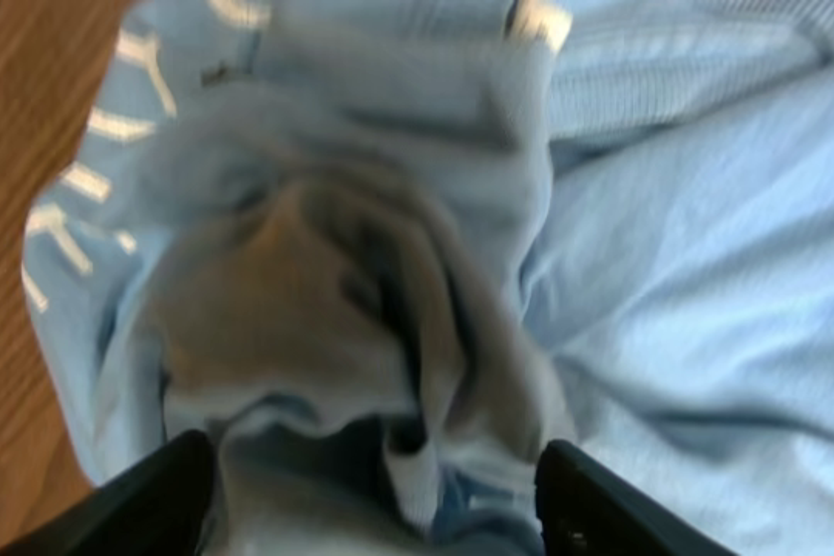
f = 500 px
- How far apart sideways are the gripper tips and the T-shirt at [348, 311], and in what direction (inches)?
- 0.2in to the left
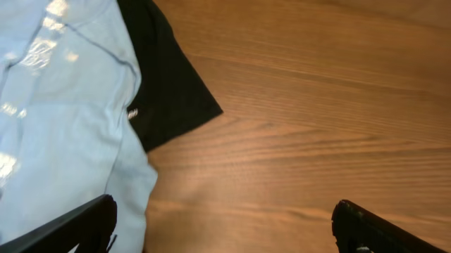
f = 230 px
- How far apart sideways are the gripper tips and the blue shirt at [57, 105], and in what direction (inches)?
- 7.3in to the left
